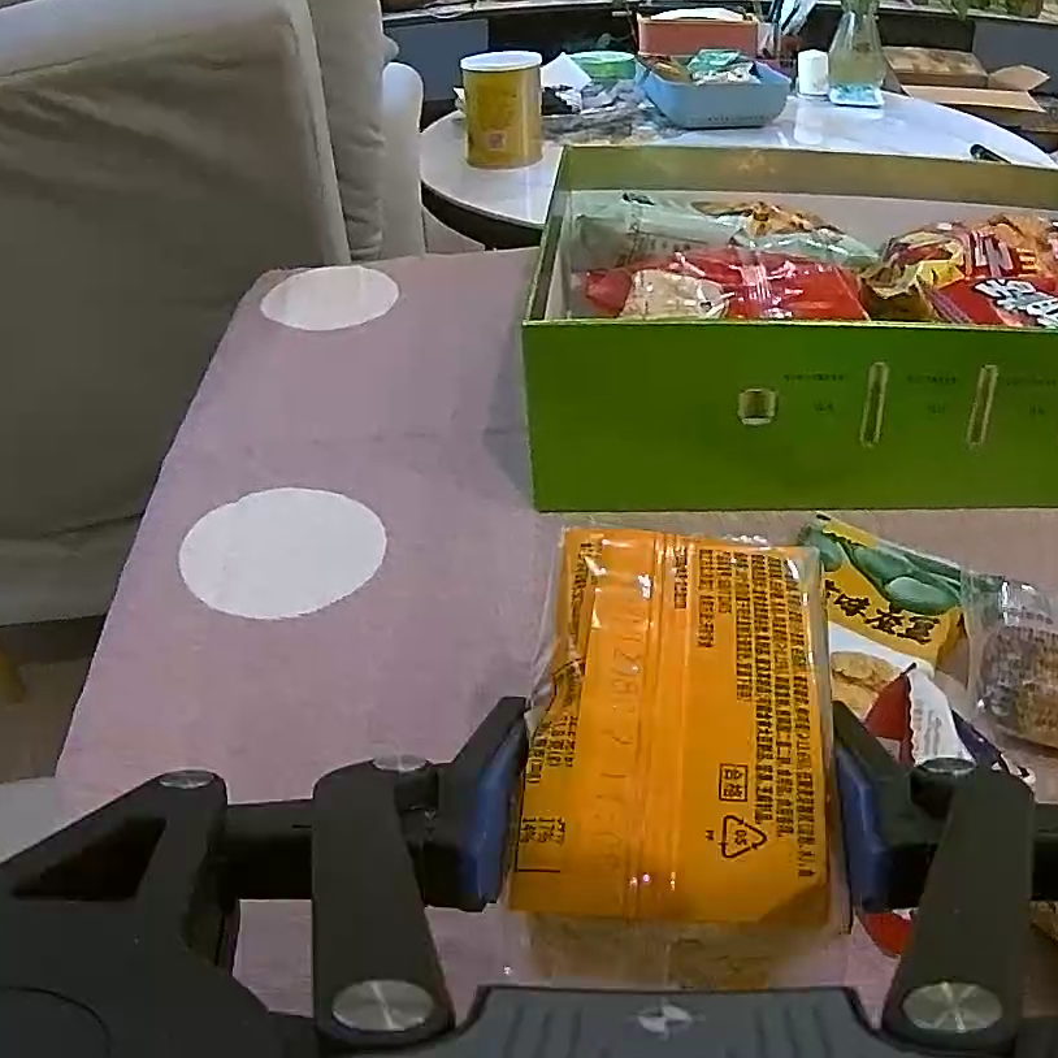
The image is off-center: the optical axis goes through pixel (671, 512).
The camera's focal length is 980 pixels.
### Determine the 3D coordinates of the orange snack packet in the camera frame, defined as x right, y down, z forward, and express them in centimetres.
0.2, 3.1, 13.1

